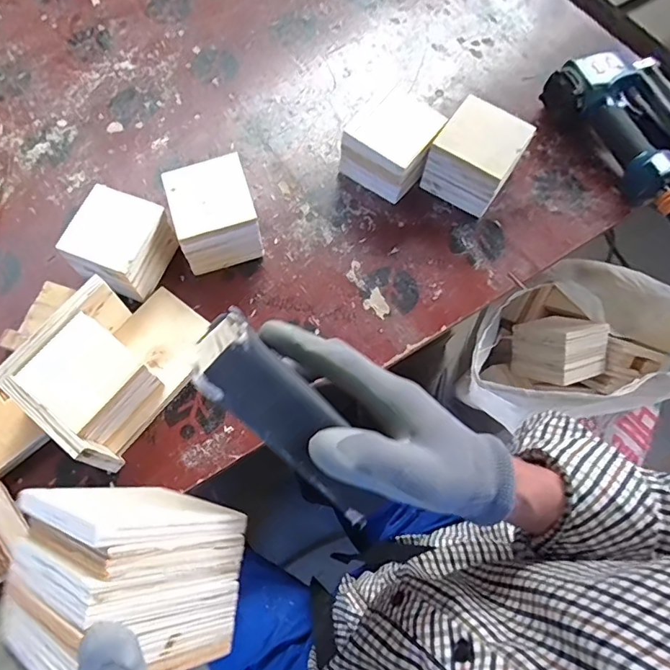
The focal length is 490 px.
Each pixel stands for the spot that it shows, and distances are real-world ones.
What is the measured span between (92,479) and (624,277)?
798mm

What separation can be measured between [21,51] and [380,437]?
0.806m

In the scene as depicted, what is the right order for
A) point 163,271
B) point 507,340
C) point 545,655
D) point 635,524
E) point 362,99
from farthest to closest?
point 507,340 > point 362,99 > point 163,271 > point 635,524 > point 545,655

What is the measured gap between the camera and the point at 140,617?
0.218 meters

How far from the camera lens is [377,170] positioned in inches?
24.17

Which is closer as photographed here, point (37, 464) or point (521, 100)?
point (37, 464)

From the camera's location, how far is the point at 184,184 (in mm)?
548

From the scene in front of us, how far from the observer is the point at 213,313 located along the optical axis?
1.883 feet

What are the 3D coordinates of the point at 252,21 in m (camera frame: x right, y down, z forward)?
(-0.124, -0.451, 0.751)

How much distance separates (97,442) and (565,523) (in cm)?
41.9

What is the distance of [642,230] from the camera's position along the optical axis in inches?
27.44

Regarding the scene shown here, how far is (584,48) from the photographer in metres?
0.744

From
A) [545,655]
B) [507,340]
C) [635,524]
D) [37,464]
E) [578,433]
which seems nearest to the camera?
[545,655]

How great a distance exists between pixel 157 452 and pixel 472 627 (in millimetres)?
360

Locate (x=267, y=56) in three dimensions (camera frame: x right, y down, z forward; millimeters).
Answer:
(-99, -389, 728)

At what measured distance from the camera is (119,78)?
70.8cm

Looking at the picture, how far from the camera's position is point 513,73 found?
28.82 inches

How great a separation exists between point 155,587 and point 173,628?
0.086ft

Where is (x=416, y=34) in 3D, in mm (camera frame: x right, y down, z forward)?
(112, -422, 751)

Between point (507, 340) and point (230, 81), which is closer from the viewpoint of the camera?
point (230, 81)

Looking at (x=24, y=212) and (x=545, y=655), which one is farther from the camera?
(x=24, y=212)

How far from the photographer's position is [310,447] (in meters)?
0.260
